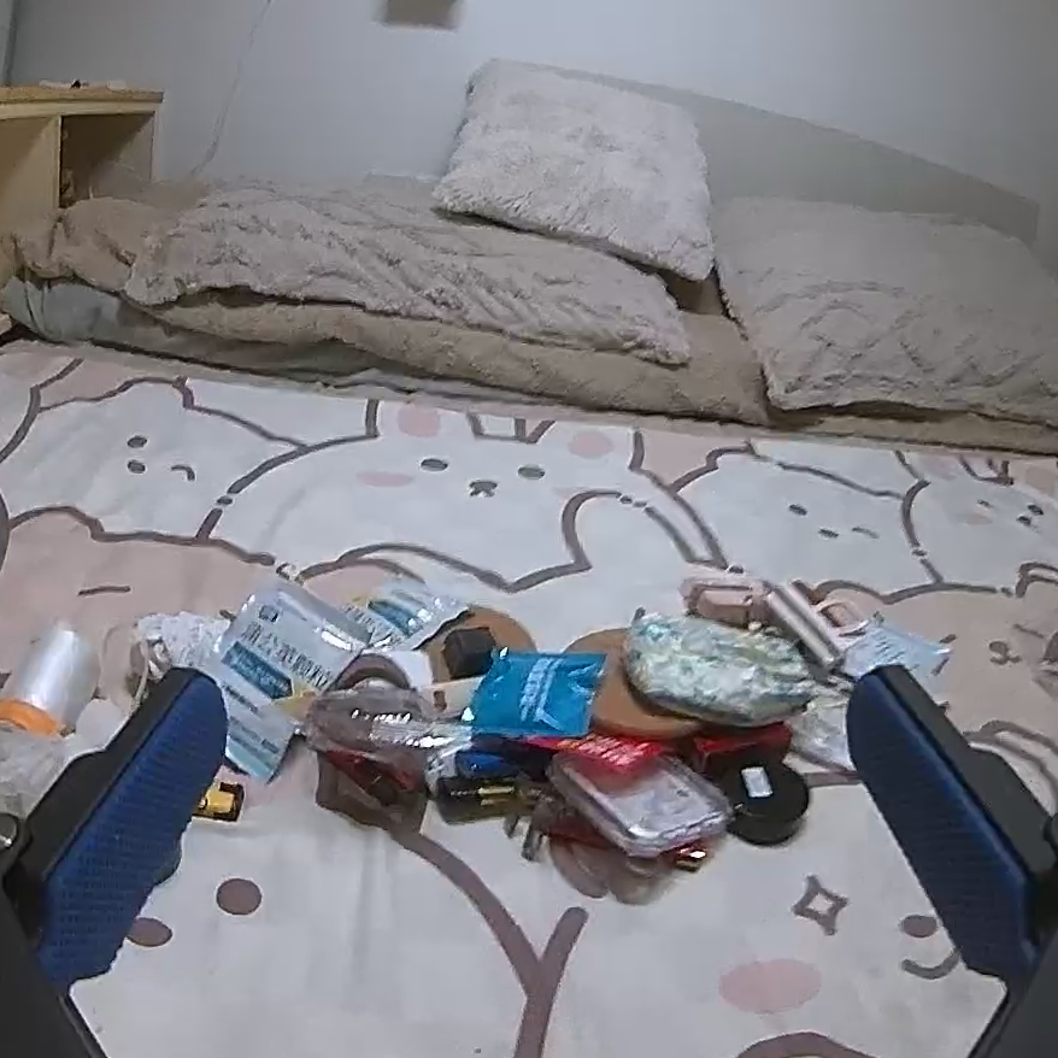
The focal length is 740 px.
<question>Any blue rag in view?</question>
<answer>No</answer>
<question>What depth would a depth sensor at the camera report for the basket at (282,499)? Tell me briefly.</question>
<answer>I'd need a view that shows the basket, and this one doesn't.</answer>
